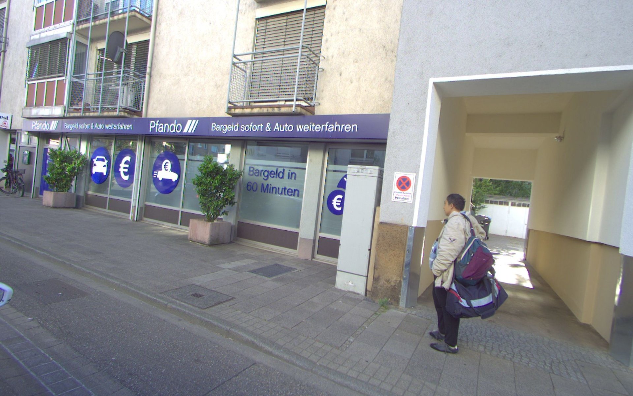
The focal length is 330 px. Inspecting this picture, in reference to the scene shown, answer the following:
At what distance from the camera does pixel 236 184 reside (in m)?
7.35

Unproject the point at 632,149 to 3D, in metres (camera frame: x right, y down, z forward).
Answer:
(3.88, -0.67, 4.01)

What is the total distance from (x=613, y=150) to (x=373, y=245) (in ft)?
12.2

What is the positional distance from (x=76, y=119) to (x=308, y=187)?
886 cm

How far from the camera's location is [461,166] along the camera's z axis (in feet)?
29.9

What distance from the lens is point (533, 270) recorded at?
33.5 ft

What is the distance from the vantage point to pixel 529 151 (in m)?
12.6

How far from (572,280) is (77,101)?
13.9 metres

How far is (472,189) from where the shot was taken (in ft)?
45.4

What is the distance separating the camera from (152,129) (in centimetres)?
874

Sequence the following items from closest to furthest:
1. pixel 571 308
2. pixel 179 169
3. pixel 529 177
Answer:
1. pixel 571 308
2. pixel 179 169
3. pixel 529 177

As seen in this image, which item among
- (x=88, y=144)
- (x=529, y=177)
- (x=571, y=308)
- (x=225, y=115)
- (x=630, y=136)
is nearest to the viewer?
(x=630, y=136)

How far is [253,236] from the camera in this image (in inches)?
303

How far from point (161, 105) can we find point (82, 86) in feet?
10.5

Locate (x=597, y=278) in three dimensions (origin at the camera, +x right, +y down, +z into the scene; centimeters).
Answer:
(421, 103, 490)

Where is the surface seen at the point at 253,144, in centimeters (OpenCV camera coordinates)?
(-163, -152, 822)

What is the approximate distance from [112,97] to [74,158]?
9.02 ft

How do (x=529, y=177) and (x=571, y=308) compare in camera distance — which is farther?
(x=529, y=177)

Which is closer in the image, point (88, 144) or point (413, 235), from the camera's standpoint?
point (413, 235)

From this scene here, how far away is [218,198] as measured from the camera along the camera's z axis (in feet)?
24.7

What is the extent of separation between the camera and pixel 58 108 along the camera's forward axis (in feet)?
35.6

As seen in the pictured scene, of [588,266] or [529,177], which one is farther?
[529,177]

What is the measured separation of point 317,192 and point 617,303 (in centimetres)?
492
